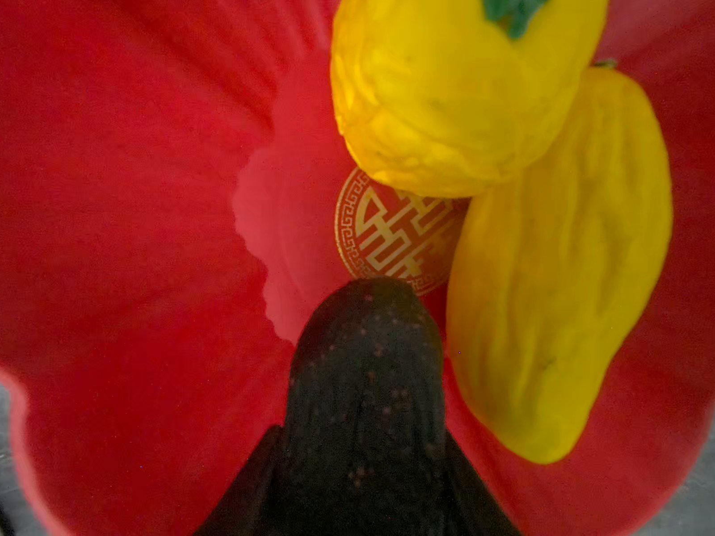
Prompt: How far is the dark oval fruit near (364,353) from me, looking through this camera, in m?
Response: 0.074

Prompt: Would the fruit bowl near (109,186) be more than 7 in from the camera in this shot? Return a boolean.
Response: false

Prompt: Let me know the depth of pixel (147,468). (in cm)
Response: 9.4

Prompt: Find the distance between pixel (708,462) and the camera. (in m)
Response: 0.179

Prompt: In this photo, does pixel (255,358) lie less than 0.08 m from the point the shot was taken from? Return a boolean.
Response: false

